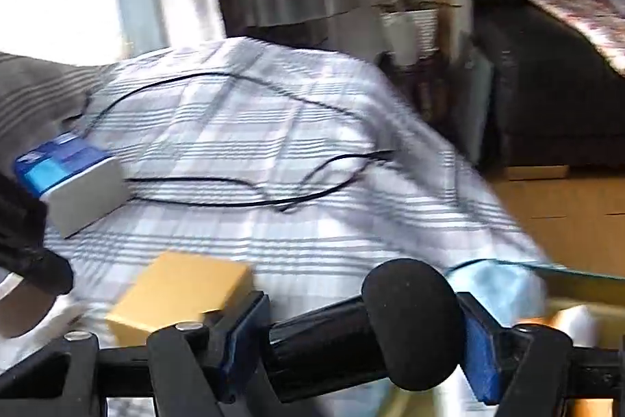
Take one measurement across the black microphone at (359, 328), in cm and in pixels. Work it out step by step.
Real size ≈ 4.9 cm
Opposite edges: (267, 337), (462, 319)
Apparent size = sqrt((462 - 267)^2 + (337 - 319)^2) = 196 px
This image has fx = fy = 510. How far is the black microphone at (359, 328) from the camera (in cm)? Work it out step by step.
Distance from the camera = focal length * real size / apparent size = 510 * 4.9 / 196 = 12.8 cm
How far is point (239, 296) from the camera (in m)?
0.360
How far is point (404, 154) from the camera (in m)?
0.645
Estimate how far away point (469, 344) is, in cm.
11.5
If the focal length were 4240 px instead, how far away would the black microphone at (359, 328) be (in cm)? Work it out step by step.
Distance from the camera = focal length * real size / apparent size = 4240 * 4.9 / 196 = 106.0 cm
